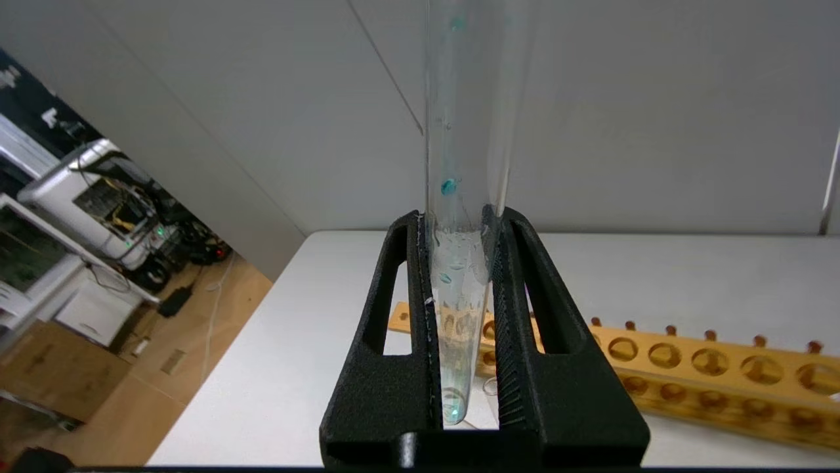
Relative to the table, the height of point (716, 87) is 18.9 cm.
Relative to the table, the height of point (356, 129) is 21.1 cm.
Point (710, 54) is 22.0 cm above the table.
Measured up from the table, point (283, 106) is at 27.0 cm.
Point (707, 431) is 0.0 cm above the table.
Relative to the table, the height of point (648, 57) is 22.8 cm.
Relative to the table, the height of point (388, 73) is 27.3 cm.
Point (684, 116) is 16.4 cm above the table.
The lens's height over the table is 43.3 cm.
